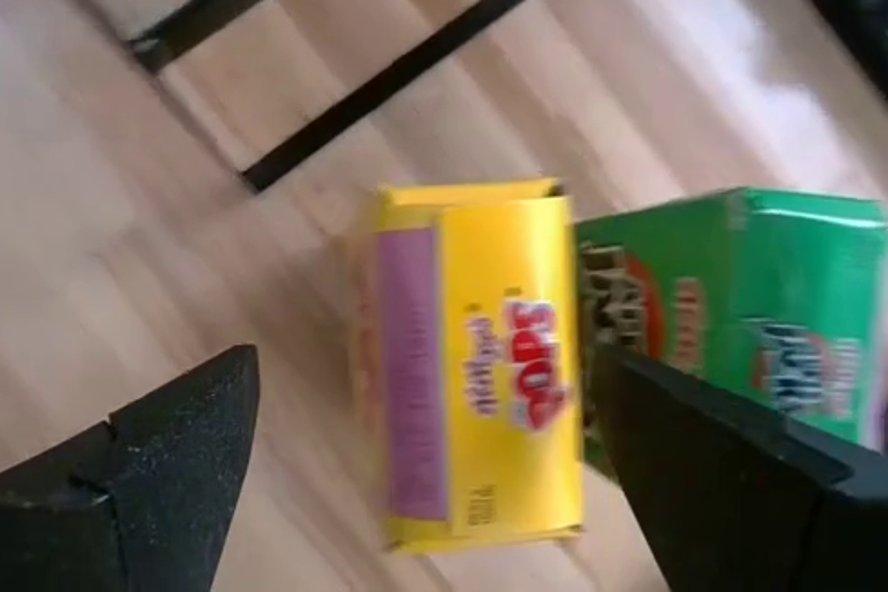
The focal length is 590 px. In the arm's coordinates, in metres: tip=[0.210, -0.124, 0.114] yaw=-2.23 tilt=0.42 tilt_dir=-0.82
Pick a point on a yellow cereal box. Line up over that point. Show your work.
Yellow cereal box: pixel (482, 365)
Going straight down, the gripper lands at: (422, 359)
Offset right in the image: about 0.013 m
Offset up in the image: about -0.002 m
Image right, in the arm's axes = (cos(yaw), sin(yaw)) = (cos(-2.23), sin(-2.23)) = (-0.612, -0.790)
Image up, in the arm's axes = (-sin(yaw), cos(yaw)) = (0.790, -0.612)
Move = offset right * image right + offset up * image up = 0.013 * (-0.612, -0.790) + (-0.002) * (0.790, -0.612) = (-0.010, -0.009) m
Target = tip + move = (0.210, -0.124) + (-0.010, -0.009) = (0.200, -0.133) m
Distance to move = sqrt((-0.010)^2 + (-0.009)^2) = 0.013 m
Lined up to begin with (within 0.02 m)? 0.013 < 0.02, so yes
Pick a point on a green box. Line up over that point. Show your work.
Green box: pixel (752, 302)
Going straight down, the gripper lands at: (422, 359)
Offset right in the image: about 0.066 m
Offset up in the image: about 0.012 m
Image right, in the arm's axes = (cos(yaw), sin(yaw)) = (cos(-2.23), sin(-2.23)) = (-0.612, -0.790)
Image up, in the arm's axes = (-sin(yaw), cos(yaw)) = (0.790, -0.612)
Move = offset right * image right + offset up * image up = 0.066 * (-0.612, -0.790) + 0.012 * (0.790, -0.612) = (-0.031, -0.059) m
Target = tip + move = (0.210, -0.124) + (-0.031, -0.059) = (0.179, -0.183) m
Distance to move = sqrt((-0.031)^2 + (-0.059)^2) = 0.067 m
Lined up to begin with (within 0.02 m)? 0.067 >= 0.02, so no
